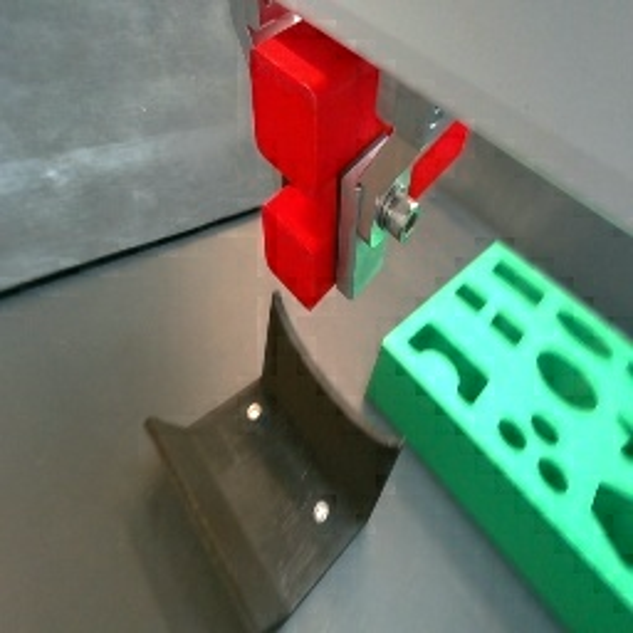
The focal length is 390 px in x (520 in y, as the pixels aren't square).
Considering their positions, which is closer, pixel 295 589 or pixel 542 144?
pixel 542 144

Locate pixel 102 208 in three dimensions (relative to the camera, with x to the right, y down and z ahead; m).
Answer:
(-0.197, -0.077, 0.366)

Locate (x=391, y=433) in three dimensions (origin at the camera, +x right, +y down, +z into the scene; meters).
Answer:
(0.070, 0.074, 0.325)

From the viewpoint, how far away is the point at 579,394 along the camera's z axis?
34.4 cm

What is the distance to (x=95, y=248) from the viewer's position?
0.359m

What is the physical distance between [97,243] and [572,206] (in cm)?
56.4

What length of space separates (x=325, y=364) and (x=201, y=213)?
192 mm

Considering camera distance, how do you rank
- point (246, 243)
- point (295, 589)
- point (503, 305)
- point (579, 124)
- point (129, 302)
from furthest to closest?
point (246, 243) > point (503, 305) > point (129, 302) > point (295, 589) > point (579, 124)

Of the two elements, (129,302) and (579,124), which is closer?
(579,124)

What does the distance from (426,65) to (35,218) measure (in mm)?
370

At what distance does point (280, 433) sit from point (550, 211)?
447 millimetres

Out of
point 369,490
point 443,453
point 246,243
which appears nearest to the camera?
point 369,490

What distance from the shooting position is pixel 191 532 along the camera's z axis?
247 mm

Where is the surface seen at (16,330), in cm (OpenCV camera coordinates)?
(-23.6, 0.8, 30.7)

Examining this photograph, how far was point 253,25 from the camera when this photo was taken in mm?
112

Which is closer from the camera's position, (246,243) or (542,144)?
(542,144)

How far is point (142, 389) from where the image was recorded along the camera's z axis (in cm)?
29.9

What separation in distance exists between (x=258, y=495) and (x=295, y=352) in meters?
0.078

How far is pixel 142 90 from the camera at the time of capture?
0.399 meters

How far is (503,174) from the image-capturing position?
0.549 meters

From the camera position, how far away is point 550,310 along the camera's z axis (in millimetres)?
390

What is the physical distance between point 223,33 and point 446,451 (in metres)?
0.430

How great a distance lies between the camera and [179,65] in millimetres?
426
